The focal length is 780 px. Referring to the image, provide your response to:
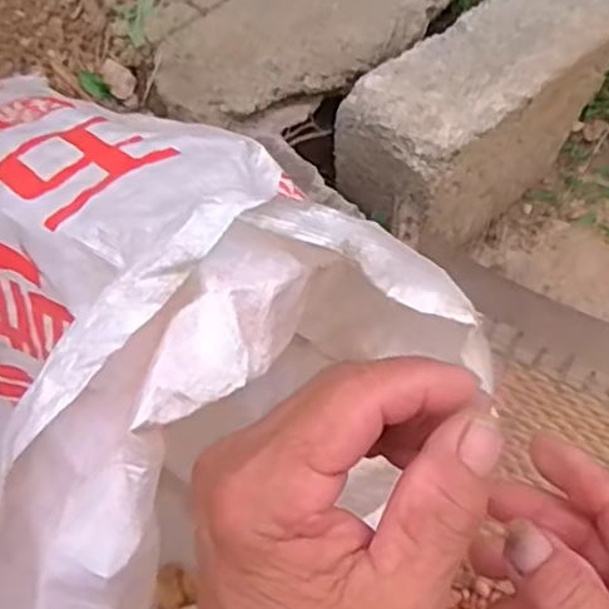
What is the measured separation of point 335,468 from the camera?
7.83 inches

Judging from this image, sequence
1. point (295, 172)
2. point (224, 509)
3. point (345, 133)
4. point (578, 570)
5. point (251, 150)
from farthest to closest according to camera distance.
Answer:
point (345, 133) > point (295, 172) > point (251, 150) > point (578, 570) > point (224, 509)

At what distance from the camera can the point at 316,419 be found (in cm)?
20.0

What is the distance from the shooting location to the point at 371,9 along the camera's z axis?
816 mm

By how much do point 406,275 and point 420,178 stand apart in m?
0.409

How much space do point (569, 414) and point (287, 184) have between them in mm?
344

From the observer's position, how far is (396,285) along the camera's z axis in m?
0.350

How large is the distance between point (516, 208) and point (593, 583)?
71.8 centimetres

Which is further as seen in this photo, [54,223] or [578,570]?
[54,223]

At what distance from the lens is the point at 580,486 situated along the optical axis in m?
0.280

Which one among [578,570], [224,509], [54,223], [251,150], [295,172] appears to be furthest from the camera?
[295,172]

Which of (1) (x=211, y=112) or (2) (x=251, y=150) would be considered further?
(1) (x=211, y=112)

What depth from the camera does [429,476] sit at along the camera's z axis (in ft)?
0.656

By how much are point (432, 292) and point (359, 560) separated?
178 millimetres

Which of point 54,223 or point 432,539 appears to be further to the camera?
point 54,223

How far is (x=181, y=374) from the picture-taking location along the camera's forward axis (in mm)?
302

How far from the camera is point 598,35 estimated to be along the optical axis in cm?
80.9

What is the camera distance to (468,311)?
1.181 feet

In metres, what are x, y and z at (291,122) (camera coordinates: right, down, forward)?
(-0.013, -0.191, 0.807)

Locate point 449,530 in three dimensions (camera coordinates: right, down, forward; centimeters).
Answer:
(3.6, 5.6, 19.6)

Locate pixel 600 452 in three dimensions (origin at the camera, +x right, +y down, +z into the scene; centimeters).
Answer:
(23.5, 11.7, 60.8)

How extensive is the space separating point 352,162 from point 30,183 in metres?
0.466

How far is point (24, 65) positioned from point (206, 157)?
0.549m
